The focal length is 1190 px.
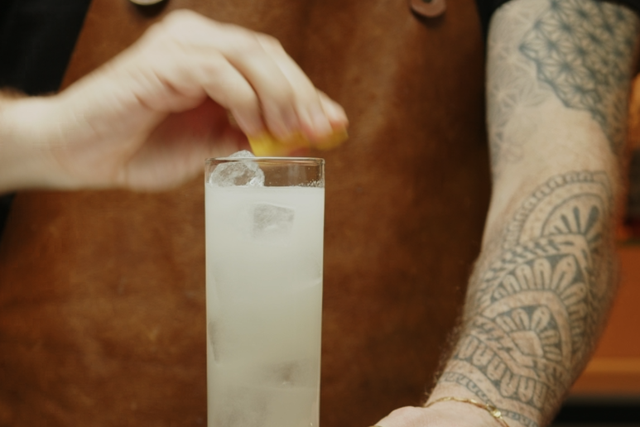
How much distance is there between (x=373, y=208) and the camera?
123 centimetres

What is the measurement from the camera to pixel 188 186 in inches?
47.1

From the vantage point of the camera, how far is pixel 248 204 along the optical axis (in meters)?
0.73

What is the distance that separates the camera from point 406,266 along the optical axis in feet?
4.04

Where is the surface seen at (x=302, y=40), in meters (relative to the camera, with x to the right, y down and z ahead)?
(-0.02, -0.18, 1.25)

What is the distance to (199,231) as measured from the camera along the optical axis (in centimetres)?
120

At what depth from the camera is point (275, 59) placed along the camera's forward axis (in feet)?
2.44

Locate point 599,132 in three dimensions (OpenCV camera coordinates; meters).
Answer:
(0.28, -0.08, 1.21)

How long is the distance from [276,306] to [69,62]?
58cm

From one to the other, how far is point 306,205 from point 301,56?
20.7 inches

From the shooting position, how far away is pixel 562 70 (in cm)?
121

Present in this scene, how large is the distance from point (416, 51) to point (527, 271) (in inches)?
11.2

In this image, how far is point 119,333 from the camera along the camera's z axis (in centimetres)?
119

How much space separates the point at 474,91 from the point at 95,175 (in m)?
0.55

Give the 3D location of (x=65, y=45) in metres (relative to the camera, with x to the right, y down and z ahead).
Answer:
(-0.26, -0.18, 1.23)

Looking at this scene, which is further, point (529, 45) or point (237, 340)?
point (529, 45)

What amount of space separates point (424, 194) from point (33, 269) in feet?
1.36

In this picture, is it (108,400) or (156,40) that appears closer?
(156,40)

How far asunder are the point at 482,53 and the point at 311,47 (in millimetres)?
188

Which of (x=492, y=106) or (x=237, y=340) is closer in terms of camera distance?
(x=237, y=340)

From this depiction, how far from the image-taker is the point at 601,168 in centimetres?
117
